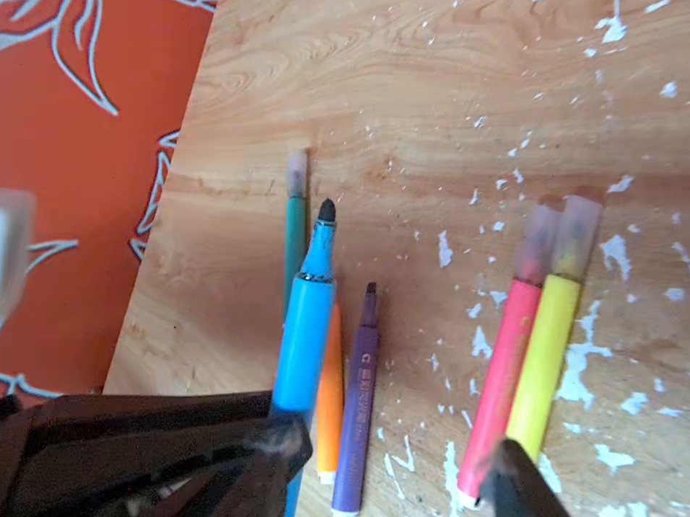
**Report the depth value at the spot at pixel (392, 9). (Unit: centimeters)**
35.9 cm

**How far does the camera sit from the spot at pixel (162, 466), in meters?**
0.155 m

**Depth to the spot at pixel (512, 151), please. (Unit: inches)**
10.0 in

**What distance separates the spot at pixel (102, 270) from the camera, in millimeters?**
667 mm

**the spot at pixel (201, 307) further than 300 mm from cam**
yes

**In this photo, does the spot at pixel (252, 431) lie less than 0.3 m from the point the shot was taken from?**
yes

